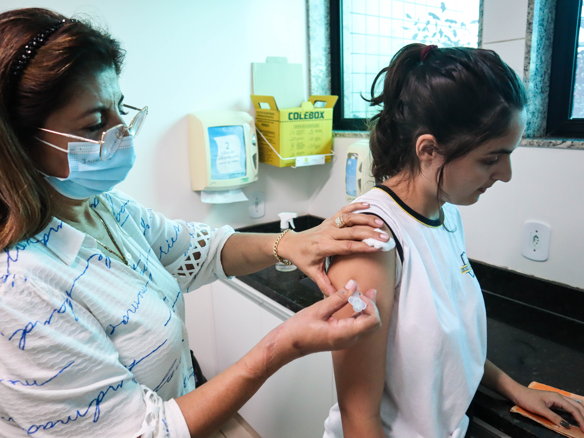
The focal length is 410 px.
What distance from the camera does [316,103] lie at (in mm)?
2103

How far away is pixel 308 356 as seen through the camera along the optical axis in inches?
60.7

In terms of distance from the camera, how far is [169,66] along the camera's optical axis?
175cm

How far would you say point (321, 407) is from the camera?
5.12 feet

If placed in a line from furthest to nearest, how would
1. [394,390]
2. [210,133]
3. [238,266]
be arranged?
[210,133] → [238,266] → [394,390]

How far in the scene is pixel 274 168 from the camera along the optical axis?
2.17 metres

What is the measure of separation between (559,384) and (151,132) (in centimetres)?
167

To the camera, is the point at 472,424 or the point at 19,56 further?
the point at 472,424

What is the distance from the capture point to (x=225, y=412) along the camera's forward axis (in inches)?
30.9

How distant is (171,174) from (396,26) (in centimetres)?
131

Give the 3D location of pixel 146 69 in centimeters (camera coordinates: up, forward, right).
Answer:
(63, 170, -61)

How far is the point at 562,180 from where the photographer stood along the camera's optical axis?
1311mm

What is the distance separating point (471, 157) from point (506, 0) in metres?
0.81

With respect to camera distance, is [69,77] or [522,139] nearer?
[69,77]

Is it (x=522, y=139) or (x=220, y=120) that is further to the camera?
(x=220, y=120)

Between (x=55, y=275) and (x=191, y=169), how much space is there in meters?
1.22

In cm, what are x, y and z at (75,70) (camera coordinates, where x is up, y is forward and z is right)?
(28, 77, -41)

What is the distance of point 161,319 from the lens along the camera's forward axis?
2.93 ft

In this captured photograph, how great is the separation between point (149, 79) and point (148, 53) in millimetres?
104

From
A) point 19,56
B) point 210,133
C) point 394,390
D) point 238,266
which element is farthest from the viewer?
point 210,133

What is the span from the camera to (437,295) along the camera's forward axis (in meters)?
0.88

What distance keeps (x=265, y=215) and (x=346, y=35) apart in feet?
3.49

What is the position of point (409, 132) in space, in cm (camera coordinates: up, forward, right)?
(20, 95, 27)
